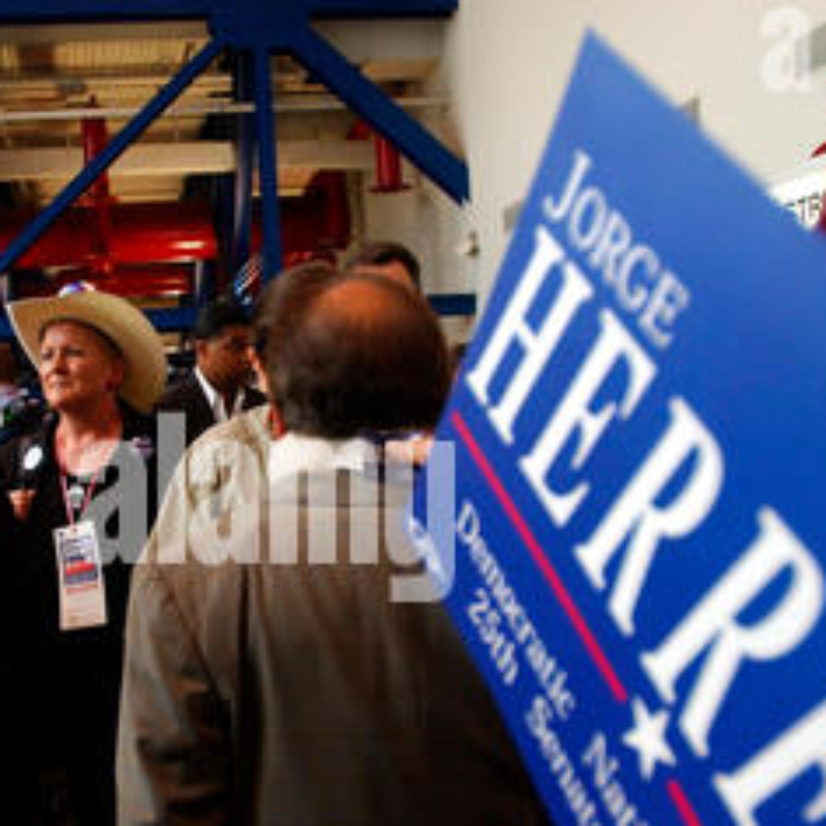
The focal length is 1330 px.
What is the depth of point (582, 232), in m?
0.948
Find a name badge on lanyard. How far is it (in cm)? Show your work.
Pixel: (78, 561)
Opposite edges: (75, 488), (82, 628)
Size in the image = sqrt((82 - 75)**2 + (628 - 488)**2) = 140 px
Real size ~ 24.9 cm
Distance from the camera = focal length * real size / size in the image = 1330 * 24.9 / 140 = 236.6 cm
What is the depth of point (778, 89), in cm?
303.3
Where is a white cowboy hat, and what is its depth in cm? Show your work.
Pixel: (110, 327)
Opposite edges: (22, 299), (166, 372)
Size in the image = sqrt((166 - 22)**2 + (372 - 299)**2) = 161 px
Real size ~ 32.4 cm
Distance from the camera = focal length * real size / size in the image = 1330 * 32.4 / 161 = 267.7 cm
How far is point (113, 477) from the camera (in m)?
2.511
